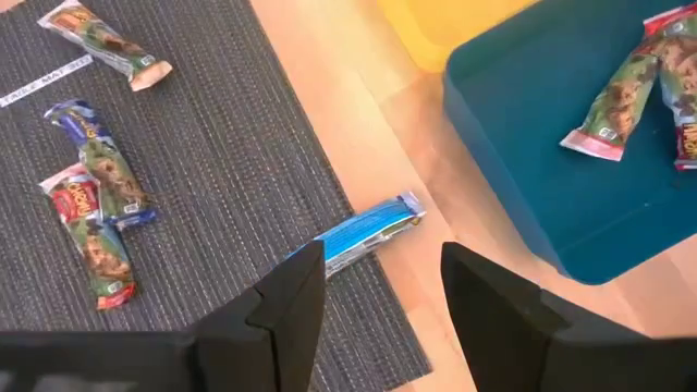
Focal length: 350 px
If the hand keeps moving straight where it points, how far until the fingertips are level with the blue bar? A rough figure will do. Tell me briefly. 15 cm or so.
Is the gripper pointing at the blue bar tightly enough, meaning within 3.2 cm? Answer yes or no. No
